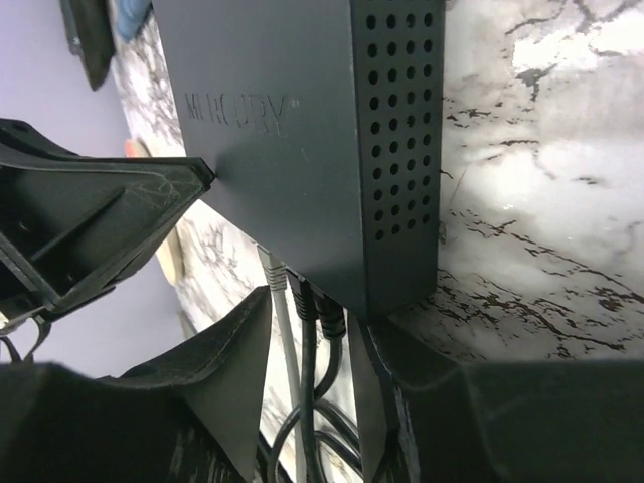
Question: How far away does the surface at (x=342, y=22) sit from the point where this was shot?
Answer: 7.4 cm

Question: closer one? the surface at (x=16, y=290) / the surface at (x=54, y=460)
Answer: The surface at (x=54, y=460)

Question: Distance from camera to the surface at (x=378, y=41): does it exceed 3.9 cm?
Answer: Yes

Question: The surface at (x=469, y=35): more than 3 cm from the lens or not?
Answer: Yes

Question: Work out how far the surface at (x=50, y=295) is from the camera's viewpoint.
Answer: 16.9 cm

Question: What's the camera depth reading for the surface at (x=264, y=59)?
Answer: 10.5 cm

